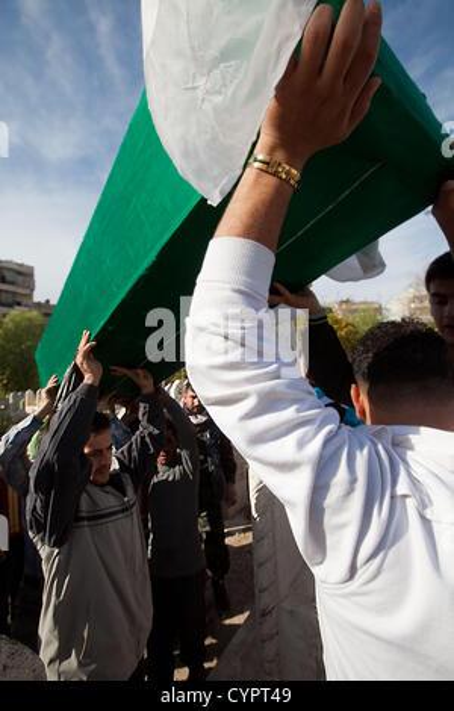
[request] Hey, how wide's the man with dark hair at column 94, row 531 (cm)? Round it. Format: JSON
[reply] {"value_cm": 39}
